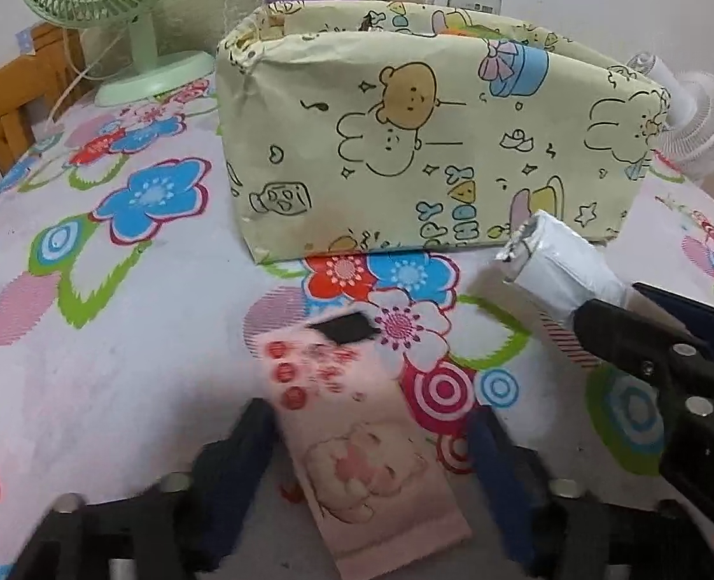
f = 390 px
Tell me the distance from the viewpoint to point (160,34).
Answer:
around 17.9 inches
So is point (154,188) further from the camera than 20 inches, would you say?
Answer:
no
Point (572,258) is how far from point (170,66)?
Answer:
around 19.5 inches
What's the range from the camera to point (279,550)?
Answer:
around 3.7 inches
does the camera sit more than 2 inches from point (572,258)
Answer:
yes
